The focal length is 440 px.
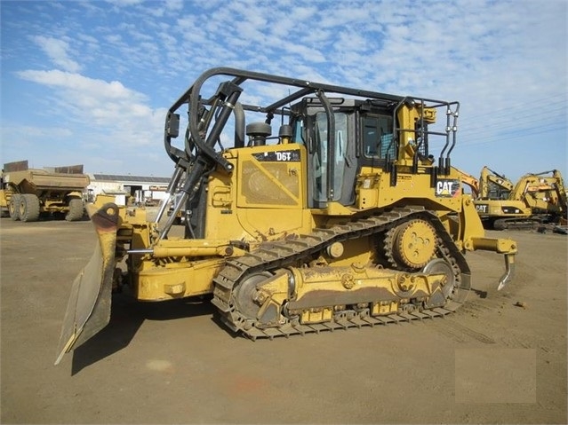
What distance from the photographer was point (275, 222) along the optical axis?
245 inches

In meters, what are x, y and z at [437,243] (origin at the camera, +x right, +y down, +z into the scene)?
(2.36, 0.48, 6.82)

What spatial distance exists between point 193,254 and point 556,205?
83.0ft

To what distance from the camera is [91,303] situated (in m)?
4.48

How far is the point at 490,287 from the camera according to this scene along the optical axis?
863 cm

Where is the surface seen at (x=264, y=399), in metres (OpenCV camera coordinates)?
(-0.17, 1.61, 3.81)

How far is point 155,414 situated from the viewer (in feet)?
11.6

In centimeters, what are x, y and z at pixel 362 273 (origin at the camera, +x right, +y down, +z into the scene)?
(106, 83, 601)

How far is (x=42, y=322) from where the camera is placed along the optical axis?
5820mm

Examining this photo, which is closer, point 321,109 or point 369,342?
point 369,342

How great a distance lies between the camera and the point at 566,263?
11.9 meters

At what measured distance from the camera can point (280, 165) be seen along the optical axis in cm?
622

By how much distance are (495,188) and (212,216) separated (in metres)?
24.6

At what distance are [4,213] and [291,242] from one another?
28.2m

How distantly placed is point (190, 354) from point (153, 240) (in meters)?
1.59

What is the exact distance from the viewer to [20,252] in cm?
1193

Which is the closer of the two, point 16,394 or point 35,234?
point 16,394

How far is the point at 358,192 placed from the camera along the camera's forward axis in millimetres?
6223

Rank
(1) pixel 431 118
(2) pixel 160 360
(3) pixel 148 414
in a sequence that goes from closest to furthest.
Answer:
(3) pixel 148 414, (2) pixel 160 360, (1) pixel 431 118

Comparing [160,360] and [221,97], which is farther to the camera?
[221,97]

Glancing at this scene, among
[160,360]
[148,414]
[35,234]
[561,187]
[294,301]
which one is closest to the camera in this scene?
[148,414]

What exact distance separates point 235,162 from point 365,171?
6.11 ft

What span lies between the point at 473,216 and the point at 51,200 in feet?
72.2
